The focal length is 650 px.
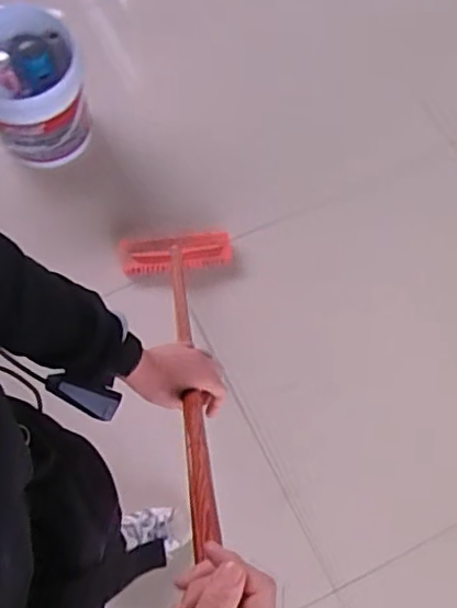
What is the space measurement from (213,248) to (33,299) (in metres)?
0.89

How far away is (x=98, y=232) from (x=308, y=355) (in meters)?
0.64

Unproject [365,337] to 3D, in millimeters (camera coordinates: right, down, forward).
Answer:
(309, 76, 1452)

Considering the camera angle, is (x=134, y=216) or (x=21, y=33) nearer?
(x=21, y=33)

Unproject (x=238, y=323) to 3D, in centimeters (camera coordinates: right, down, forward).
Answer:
(2.4, 4.5, 148.7)

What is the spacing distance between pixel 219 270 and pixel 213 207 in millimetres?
199

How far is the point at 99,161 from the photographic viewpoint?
170.9cm

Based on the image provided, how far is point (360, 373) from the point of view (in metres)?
1.45

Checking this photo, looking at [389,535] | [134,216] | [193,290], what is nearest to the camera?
[389,535]

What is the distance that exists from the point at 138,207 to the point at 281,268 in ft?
1.46

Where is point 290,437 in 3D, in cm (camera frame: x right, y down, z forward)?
(14.0, 30.0, 143.6)

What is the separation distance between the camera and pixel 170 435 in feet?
5.02

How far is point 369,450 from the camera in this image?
4.615 ft

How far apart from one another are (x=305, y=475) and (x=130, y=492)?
0.39m

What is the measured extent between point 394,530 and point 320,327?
1.523ft

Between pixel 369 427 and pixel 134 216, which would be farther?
pixel 134 216

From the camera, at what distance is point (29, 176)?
1.73 m

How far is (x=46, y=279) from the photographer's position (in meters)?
0.53

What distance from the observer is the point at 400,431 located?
4.684 feet

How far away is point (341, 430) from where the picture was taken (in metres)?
1.42

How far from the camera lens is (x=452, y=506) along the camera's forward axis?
1.34m

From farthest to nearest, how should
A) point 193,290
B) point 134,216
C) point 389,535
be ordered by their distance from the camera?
point 134,216
point 193,290
point 389,535

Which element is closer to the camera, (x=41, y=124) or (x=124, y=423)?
(x=41, y=124)
